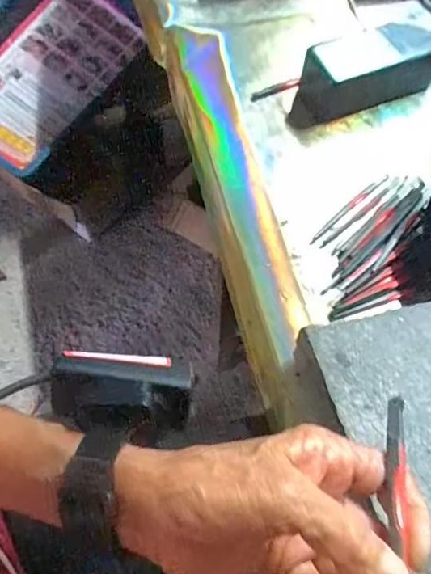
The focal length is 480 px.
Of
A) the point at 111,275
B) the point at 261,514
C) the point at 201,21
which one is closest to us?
the point at 261,514

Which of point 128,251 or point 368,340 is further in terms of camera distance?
point 128,251

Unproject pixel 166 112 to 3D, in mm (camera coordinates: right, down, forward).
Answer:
(-95, -335, 925)

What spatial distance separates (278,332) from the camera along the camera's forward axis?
1.280 ft

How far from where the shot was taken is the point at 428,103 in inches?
18.54

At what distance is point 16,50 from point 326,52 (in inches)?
28.99

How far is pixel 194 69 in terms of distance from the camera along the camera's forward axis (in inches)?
20.24

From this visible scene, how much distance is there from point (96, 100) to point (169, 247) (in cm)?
31.5

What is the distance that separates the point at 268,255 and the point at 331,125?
0.151 metres

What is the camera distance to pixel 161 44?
564 millimetres

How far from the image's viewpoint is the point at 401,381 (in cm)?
30.6

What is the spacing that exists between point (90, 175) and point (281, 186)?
2.017 ft

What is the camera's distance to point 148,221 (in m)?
1.005

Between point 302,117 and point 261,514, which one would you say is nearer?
point 261,514

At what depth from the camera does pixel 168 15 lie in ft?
1.793

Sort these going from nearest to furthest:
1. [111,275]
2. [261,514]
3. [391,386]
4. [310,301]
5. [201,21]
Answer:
[261,514] < [391,386] < [310,301] < [201,21] < [111,275]

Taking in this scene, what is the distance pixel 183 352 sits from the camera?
958 mm

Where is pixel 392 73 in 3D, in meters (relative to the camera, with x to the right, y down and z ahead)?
(0.163, -0.197, 0.446)

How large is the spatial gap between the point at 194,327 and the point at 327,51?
625 millimetres

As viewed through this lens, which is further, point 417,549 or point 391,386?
point 391,386

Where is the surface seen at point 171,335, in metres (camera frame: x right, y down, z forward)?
(-0.088, 0.097, 0.974)

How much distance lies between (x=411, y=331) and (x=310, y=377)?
84 millimetres

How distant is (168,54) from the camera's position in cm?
55.8
